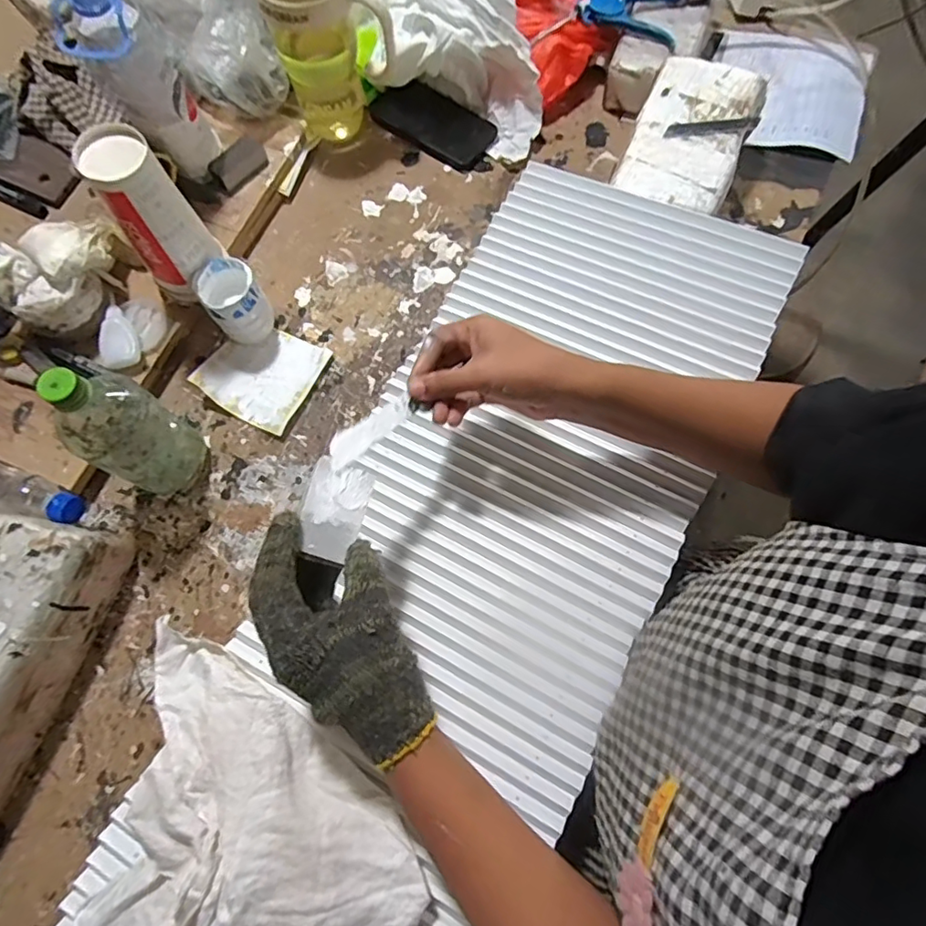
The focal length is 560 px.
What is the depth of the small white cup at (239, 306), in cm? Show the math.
Edges: (211, 260), (258, 344)
Physical span across the view ≈ 10.9 cm
Apparent span = √((258 − 211)² + (344 − 260)²) = 96 px
Depth = focal length × physical span ÷ apparent span = 560 × 10.9 ÷ 96 = 63.6 cm
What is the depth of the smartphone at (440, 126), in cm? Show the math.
Edges: (380, 93), (486, 155)
Physical span across the view ≈ 16.6 cm
Apparent span = √((486 − 380)² + (155 − 93)²) = 123 px
Depth = focal length × physical span ÷ apparent span = 560 × 16.6 ÷ 123 = 75.6 cm
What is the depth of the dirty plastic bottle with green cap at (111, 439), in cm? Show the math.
Edges: (37, 379), (198, 476)
Physical span across the view ≈ 17.7 cm
Apparent span = √((198 − 37)² + (476 − 379)²) = 188 px
Depth = focal length × physical span ÷ apparent span = 560 × 17.7 ÷ 188 = 52.7 cm
